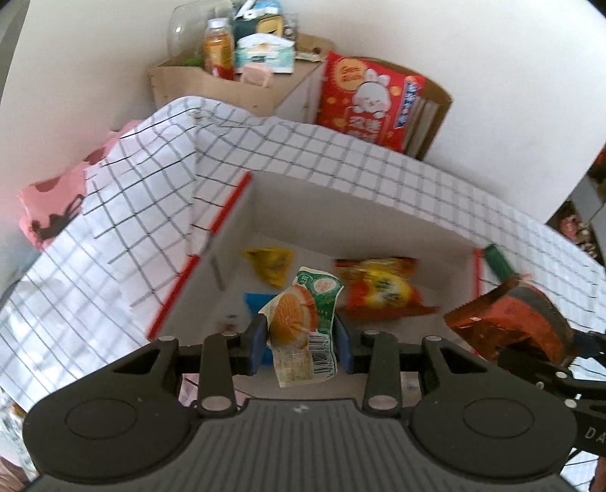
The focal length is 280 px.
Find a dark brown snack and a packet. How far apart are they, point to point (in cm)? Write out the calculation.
Dark brown snack: pixel (516, 315), depth ≈ 13.5 cm
Packet: pixel (272, 263), depth ≈ 32.7 cm
Difference across the image ≈ 16.8 cm
Depth difference = 32.7 - 13.5 = 19.2 cm
Distance = √(difference across the image² + depth difference²) = √(16.8² + 19.2²) = 25.5 cm
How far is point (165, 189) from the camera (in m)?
0.41
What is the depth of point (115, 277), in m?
0.32
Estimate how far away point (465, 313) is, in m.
0.16
